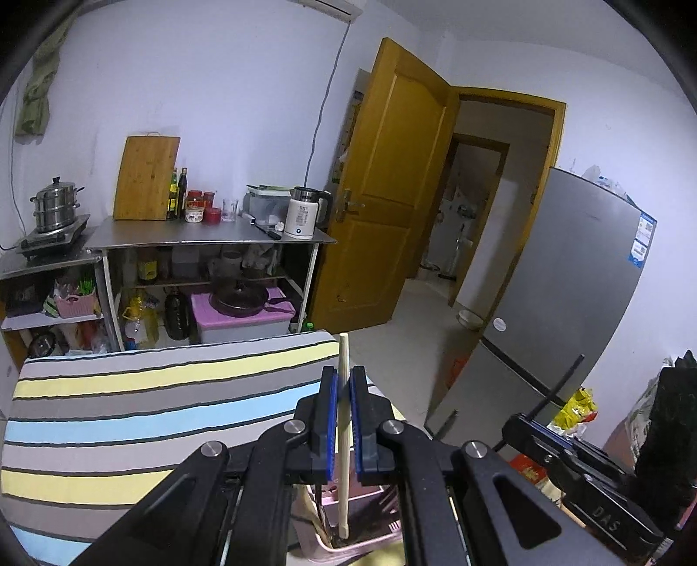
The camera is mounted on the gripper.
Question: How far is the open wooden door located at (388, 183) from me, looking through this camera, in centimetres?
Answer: 147.1 cm

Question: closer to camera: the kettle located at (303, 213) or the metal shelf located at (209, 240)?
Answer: The metal shelf

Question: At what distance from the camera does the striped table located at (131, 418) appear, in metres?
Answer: 0.290 m

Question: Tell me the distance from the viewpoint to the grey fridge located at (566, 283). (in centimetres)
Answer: 70.8 cm

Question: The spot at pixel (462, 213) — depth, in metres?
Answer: 3.562 m

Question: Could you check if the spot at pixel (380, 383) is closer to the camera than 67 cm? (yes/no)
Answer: No

